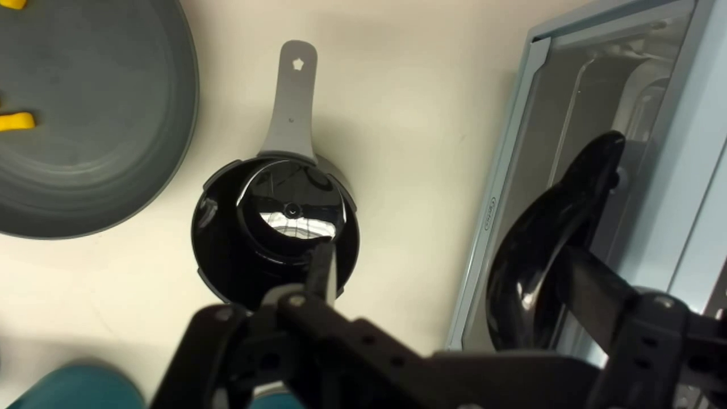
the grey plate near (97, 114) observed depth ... 33.4 centimetres
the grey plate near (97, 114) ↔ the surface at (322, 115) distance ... 17.9 centimetres
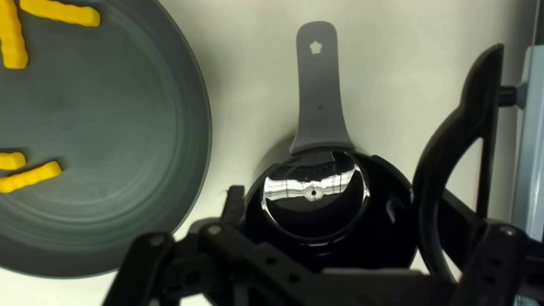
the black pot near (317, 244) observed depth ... 28.9 centimetres
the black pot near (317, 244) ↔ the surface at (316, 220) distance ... 2.1 centimetres
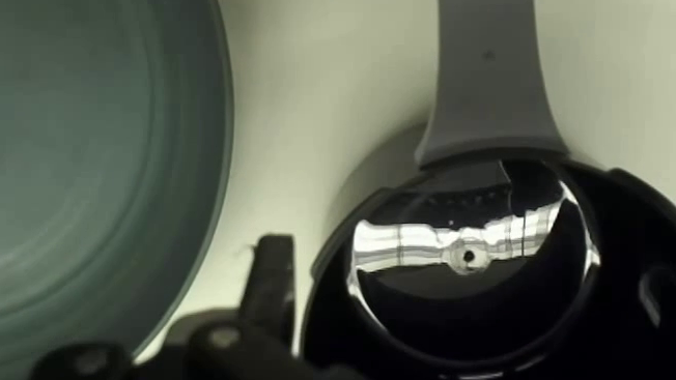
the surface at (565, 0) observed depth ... 26.0 centimetres
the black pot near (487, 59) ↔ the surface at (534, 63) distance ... 1.2 centimetres
